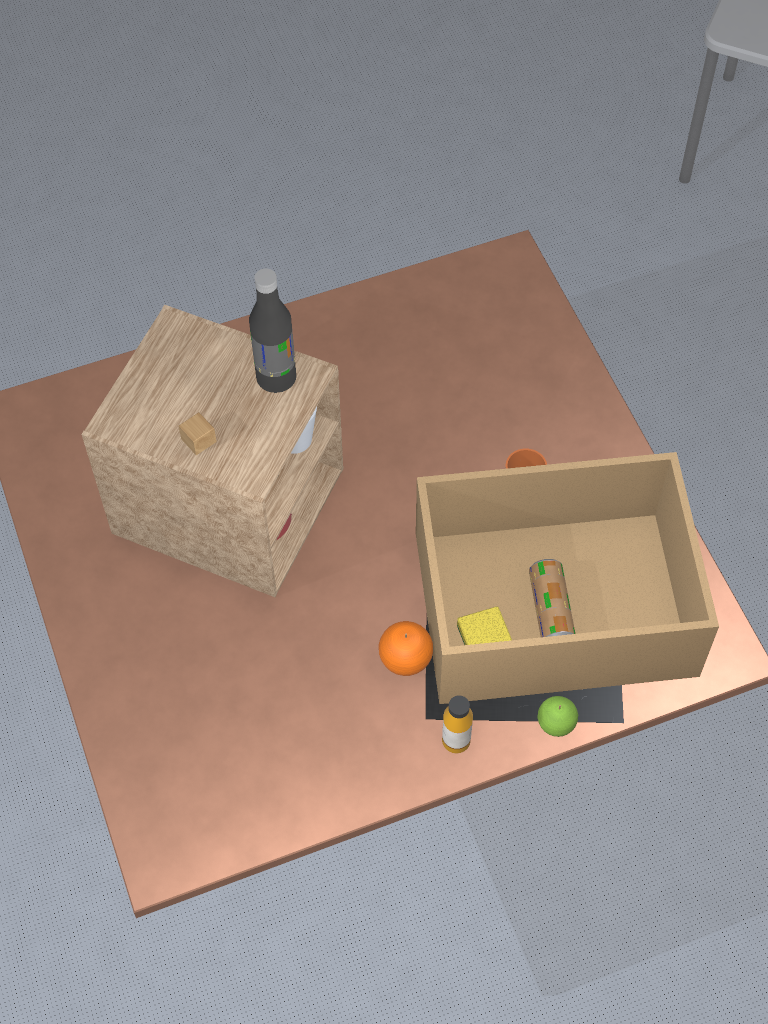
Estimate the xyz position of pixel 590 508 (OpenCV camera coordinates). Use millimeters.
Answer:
(328, -6, 2538)

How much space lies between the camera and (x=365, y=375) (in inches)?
107.50

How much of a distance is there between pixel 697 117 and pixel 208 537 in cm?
193.3

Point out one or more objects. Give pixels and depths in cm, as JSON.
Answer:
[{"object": "bottle", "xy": [271, 336], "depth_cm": 224.5}, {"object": "cube", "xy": [197, 433], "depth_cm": 228.2}]

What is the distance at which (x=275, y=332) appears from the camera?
2241 mm

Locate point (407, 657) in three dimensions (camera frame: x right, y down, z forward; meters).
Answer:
(0.035, 0.217, 2.382)

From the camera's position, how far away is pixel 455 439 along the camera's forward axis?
8.734 ft

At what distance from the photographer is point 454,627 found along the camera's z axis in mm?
2478

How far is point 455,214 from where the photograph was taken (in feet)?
12.844

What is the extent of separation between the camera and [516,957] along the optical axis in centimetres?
298.2

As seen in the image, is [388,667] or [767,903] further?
[767,903]

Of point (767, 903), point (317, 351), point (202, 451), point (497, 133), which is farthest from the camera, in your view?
point (497, 133)

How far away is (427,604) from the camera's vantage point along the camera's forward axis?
2461 millimetres

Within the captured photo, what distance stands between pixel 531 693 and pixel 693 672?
0.811 ft

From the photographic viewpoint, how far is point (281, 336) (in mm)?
2252

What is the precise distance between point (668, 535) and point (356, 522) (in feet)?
1.629

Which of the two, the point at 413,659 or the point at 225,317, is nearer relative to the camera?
the point at 413,659

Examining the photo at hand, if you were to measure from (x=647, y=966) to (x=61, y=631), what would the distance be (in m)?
1.287
